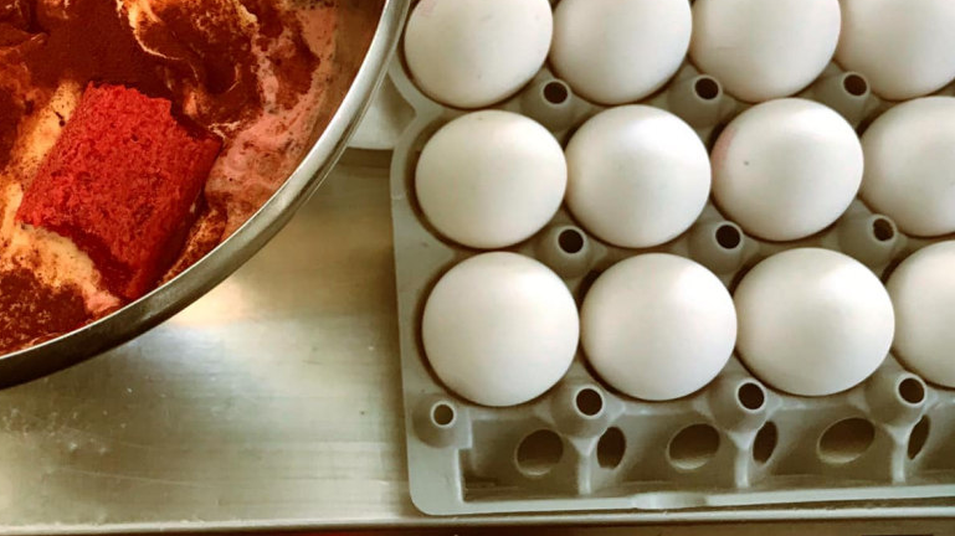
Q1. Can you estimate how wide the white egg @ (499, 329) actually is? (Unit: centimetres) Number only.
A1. 4.4

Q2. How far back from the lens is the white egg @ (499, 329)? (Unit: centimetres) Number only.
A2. 42.5

